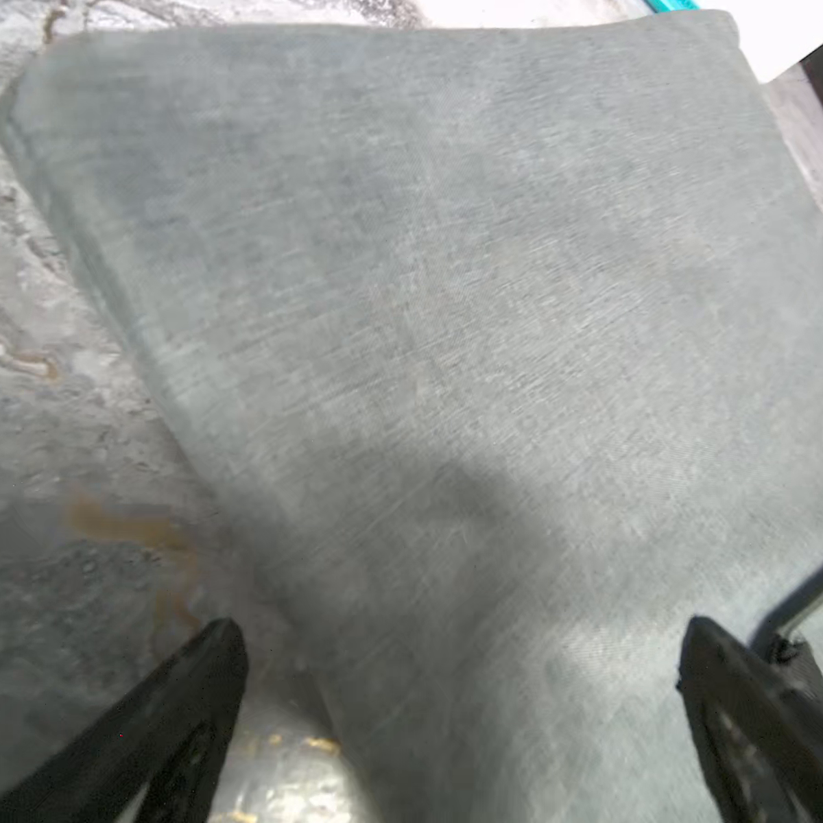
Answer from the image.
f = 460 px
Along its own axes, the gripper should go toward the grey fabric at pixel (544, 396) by 0.9 inches right and 1.0 inches up.
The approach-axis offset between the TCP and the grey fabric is 2.5 inches.
